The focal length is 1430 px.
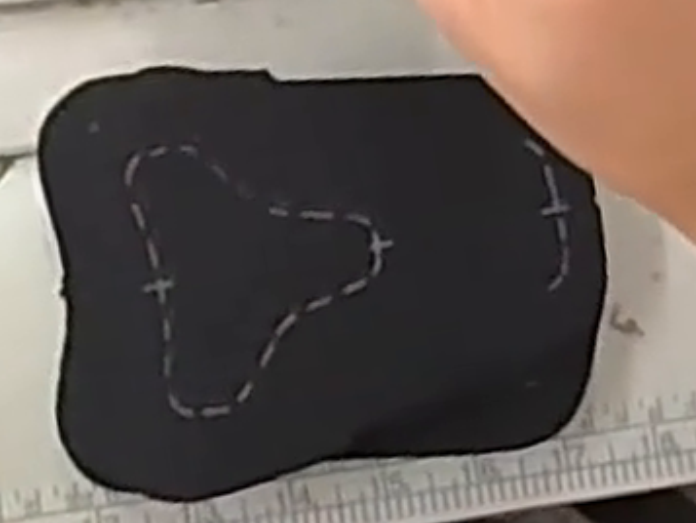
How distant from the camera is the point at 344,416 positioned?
378 millimetres

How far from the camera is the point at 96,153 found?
37.7 cm

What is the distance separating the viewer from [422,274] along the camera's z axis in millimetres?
381

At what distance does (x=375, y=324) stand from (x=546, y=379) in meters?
0.05

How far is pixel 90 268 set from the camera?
1.255ft

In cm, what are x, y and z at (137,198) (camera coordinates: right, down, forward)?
(-5.4, -1.6, 37.6)

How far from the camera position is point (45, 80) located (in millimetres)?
397

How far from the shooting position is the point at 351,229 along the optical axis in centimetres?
38.0

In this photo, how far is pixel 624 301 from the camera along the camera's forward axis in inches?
15.85

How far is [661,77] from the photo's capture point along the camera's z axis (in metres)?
0.23

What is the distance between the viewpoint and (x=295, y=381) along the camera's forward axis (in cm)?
37.6

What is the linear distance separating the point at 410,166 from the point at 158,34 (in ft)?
0.26

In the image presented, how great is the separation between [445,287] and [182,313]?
0.07m

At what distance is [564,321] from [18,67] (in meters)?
0.16

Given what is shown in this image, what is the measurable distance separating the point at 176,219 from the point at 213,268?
0.02m

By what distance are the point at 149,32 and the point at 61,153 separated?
4.2cm

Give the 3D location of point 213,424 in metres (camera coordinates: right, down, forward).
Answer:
(-0.034, 0.042, 0.373)

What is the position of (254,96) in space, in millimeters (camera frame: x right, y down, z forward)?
(-24, -43, 377)
